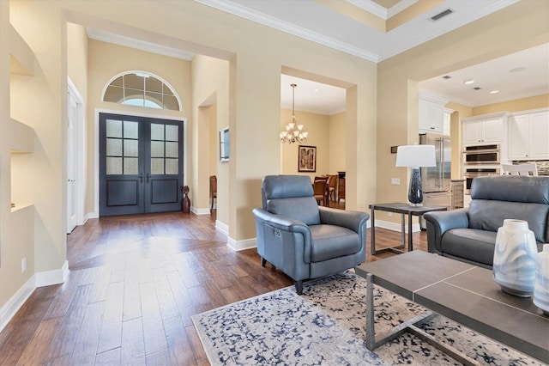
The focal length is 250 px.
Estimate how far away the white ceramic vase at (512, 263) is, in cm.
119.9
